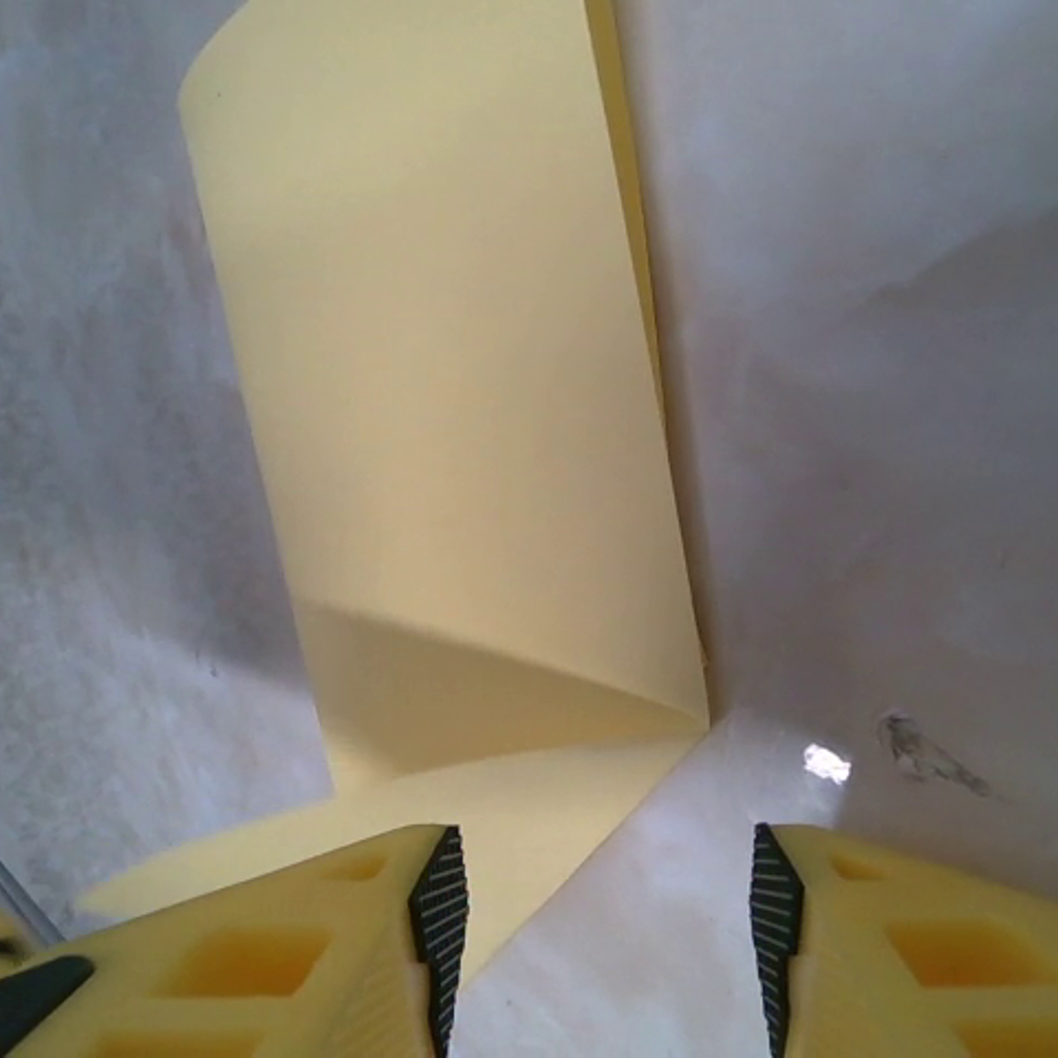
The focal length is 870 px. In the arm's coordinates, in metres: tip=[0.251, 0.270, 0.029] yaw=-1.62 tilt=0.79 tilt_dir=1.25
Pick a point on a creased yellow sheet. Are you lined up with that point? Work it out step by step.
Creased yellow sheet: at (435, 287)
Spot straight below the gripper: (722, 793)
Error right in the image ≈ -0.051 m
Error up in the image ≈ 0.061 m
Image right, in the arm's axes = (cos(yaw), sin(yaw)) = (cos(-1.62), sin(-1.62)) = (-0.049, -0.999)
Image up, in the arm's axes = (-sin(yaw), cos(yaw)) = (0.999, -0.049)
Move = error right × image right + error up × image up = -0.051 × (-0.049, -0.999) + 0.061 × (0.999, -0.049) = (0.063, 0.048) m
Target = tip + move = (0.251, 0.270) + (0.063, 0.048) = (0.314, 0.318) m
Length of the move = √(0.063² + 0.048²) = 0.079 m
Lined up (within 0.02 m)? 0.079 ≥ 0.02, so no
